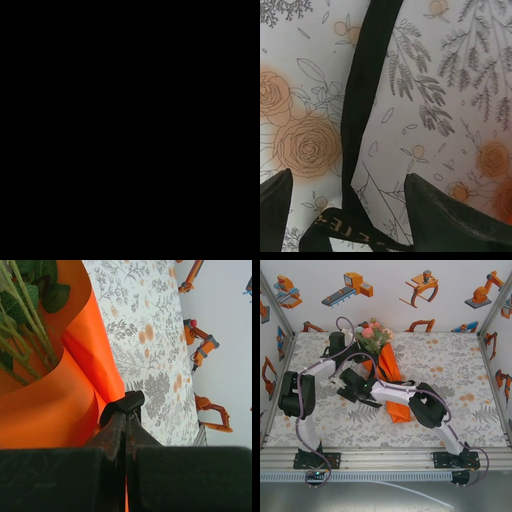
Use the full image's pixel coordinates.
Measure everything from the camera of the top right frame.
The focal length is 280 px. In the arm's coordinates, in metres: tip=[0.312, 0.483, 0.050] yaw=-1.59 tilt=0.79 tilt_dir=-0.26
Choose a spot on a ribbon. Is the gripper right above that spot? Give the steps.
Ribbon: at (358, 92)
Spot straight below the gripper: (333, 156)
Gap right in the image ≈ 0.016 m
Gap up in the image ≈ 0.042 m
Image right, in the arm's axes = (cos(yaw), sin(yaw)) = (cos(-1.59), sin(-1.59)) = (-0.019, -1.000)
Image up, in the arm's axes = (-sin(yaw), cos(yaw)) = (1.000, -0.019)
Move = gap right × image right + gap up × image up = 0.016 × (-0.019, -1.000) + 0.042 × (1.000, -0.019) = (0.042, -0.017) m
Goal = tip + move = (0.312, 0.483) + (0.042, -0.017) = (0.354, 0.466) m
Distance to move = √(0.042² + (-0.017)²) = 0.045 m
Lined up (within 0.02 m)? 0.045 ≥ 0.02, so no
